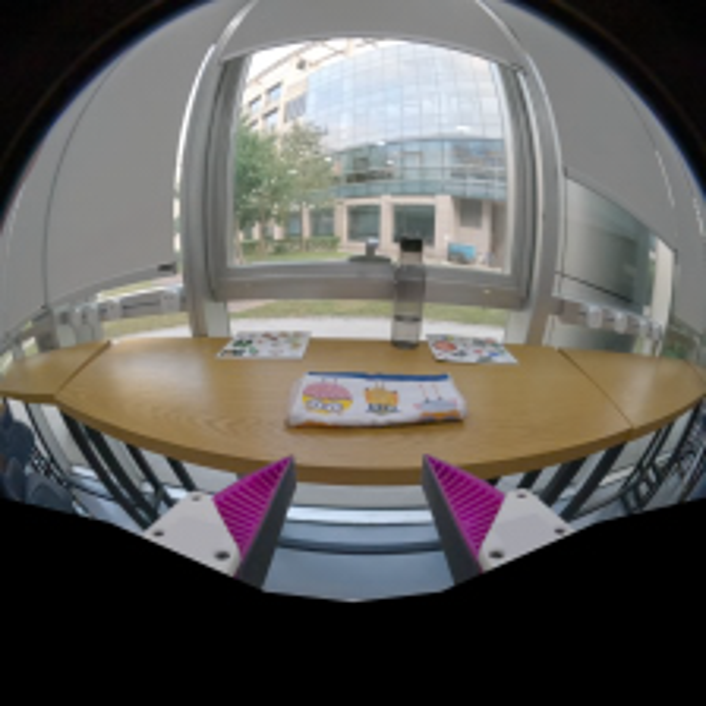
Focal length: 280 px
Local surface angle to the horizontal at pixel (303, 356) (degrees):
0
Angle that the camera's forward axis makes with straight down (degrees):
64
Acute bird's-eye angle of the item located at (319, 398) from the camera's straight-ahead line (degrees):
88
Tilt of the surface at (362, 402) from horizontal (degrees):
1
